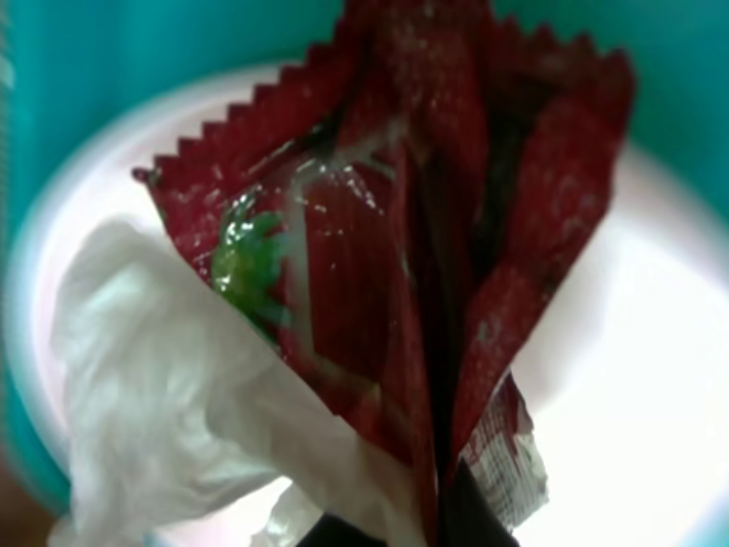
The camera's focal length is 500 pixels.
[INFO] the spot at column 309, row 135 distance to camera: 4 in.
[INFO] camera range to the spot at column 706, row 342: 5 in.
[INFO] the spot at column 28, row 205 depth from viewpoint: 5 in.
